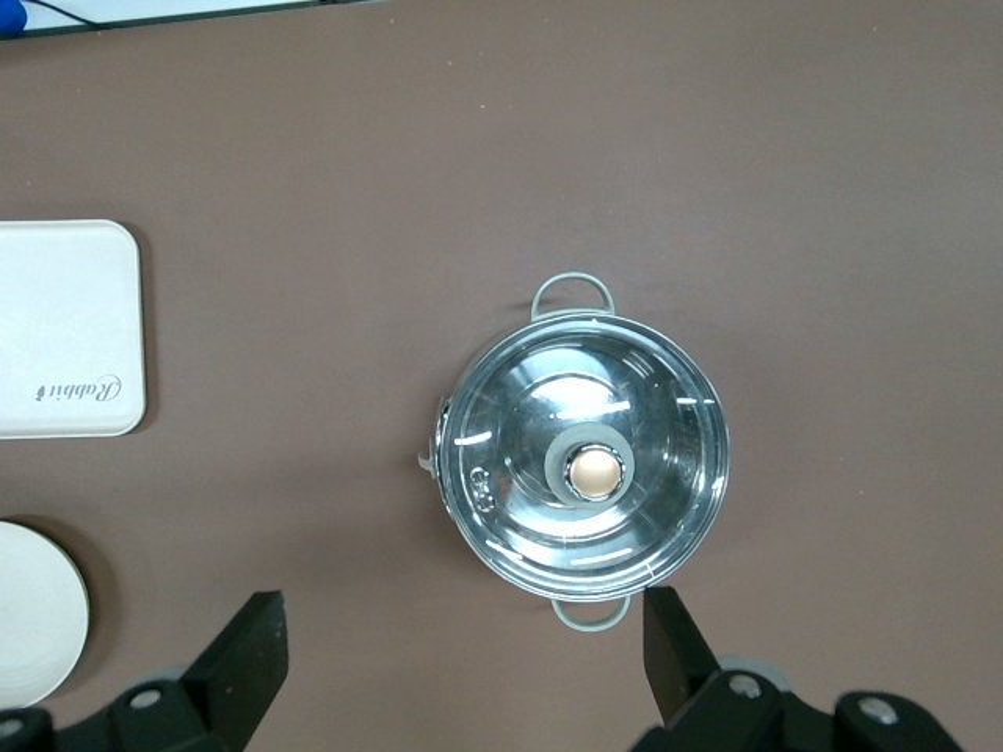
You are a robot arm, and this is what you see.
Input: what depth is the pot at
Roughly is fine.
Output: 449 millimeters.
